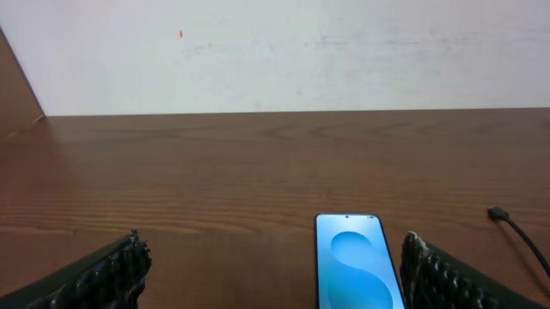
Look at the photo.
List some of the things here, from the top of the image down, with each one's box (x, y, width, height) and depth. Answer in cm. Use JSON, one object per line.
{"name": "black charging cable", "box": [488, 206, 62, 71], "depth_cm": 32.4}
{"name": "blue smartphone", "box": [315, 214, 89, 95], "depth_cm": 26.6}

